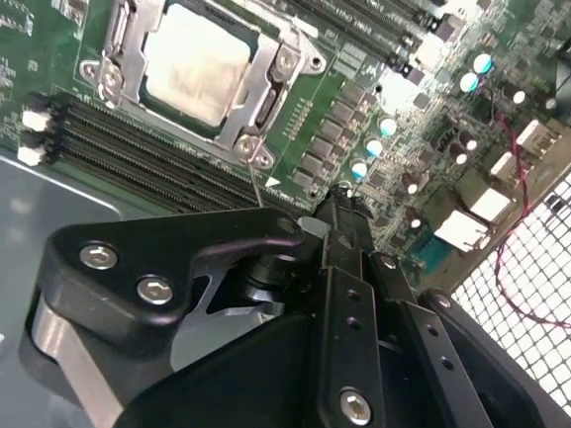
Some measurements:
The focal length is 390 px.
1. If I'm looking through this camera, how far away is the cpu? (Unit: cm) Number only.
17.8
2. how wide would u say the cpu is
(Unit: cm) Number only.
4.3
